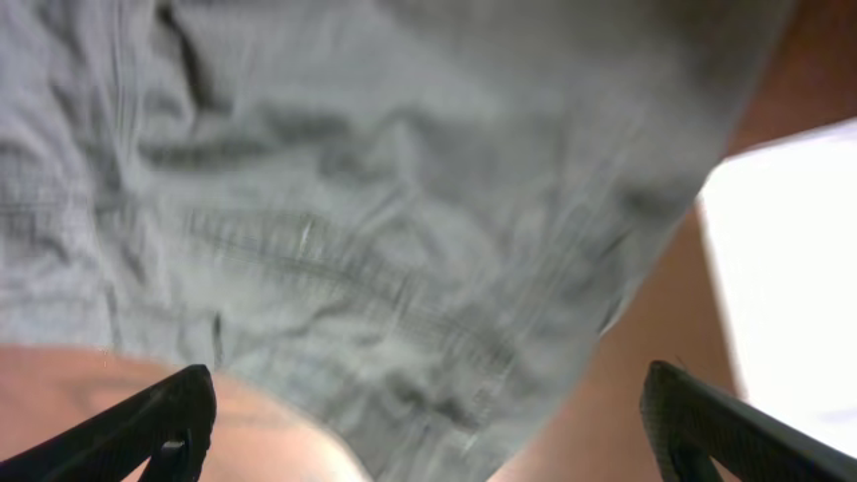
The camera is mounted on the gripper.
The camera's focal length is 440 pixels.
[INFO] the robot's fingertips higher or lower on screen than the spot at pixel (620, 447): higher
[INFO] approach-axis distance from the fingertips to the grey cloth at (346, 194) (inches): 6.0
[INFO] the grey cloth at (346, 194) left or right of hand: left
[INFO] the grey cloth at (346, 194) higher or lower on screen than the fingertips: higher
